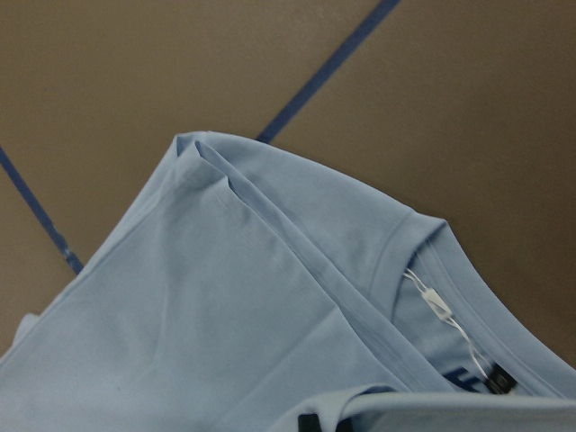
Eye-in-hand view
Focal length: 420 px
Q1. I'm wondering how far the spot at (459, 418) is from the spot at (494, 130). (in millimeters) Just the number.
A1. 161

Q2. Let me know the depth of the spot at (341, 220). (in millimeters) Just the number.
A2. 272

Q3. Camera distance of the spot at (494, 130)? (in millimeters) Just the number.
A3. 248

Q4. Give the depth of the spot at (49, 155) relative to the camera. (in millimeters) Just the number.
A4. 357

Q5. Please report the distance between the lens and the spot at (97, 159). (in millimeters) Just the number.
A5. 340

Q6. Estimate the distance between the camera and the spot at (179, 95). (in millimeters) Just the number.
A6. 316

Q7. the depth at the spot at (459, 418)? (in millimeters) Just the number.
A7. 187

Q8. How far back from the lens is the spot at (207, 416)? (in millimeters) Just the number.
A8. 290

